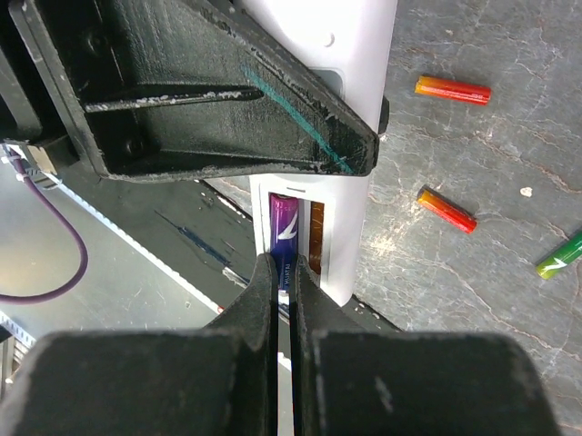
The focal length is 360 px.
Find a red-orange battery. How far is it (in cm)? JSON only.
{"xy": [443, 88], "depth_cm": 21.5}
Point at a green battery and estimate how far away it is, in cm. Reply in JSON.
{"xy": [570, 250], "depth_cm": 22.5}
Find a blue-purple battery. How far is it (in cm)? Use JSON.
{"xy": [284, 206], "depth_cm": 12.7}
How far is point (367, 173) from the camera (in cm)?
10.0
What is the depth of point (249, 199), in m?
0.312
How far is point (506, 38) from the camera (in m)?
0.201
